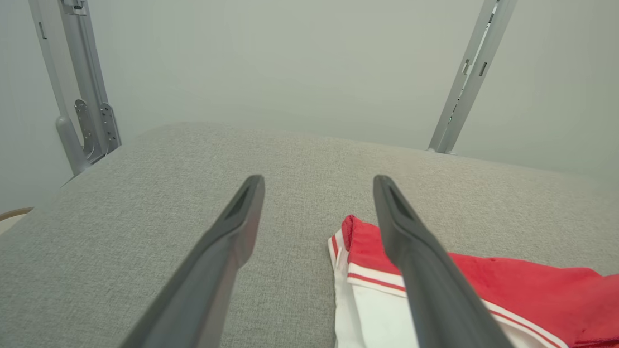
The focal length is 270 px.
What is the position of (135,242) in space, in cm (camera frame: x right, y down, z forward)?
(-15.5, 6.1, 24.0)

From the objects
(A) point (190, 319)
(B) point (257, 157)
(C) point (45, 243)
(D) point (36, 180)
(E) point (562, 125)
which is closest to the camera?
(A) point (190, 319)

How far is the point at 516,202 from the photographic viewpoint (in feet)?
1.18

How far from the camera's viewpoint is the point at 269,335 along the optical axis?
7.49 inches

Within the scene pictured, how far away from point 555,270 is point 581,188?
31.2cm

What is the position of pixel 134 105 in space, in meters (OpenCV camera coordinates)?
(-0.513, -0.202, 0.785)

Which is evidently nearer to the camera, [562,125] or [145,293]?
[145,293]

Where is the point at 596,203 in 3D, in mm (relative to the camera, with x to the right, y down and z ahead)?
(445, 46, 399)

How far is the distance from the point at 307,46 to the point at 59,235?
24.65 inches

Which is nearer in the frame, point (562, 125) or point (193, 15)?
point (193, 15)

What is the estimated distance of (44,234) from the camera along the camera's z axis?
0.24 m

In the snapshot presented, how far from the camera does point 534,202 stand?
36.5cm

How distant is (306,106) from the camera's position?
765 mm

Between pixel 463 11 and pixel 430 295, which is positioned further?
pixel 463 11

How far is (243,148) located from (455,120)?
2.125ft

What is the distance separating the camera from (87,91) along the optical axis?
735mm

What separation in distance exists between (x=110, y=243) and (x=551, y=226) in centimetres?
47.9

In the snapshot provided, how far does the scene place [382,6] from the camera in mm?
626

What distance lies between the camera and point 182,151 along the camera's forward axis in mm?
379

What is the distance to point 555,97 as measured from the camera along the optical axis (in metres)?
0.71

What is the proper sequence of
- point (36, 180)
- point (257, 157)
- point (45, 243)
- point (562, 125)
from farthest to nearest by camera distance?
point (562, 125) > point (36, 180) > point (257, 157) > point (45, 243)

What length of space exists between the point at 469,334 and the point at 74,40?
3.189 feet

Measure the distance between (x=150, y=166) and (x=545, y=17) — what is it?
0.89m
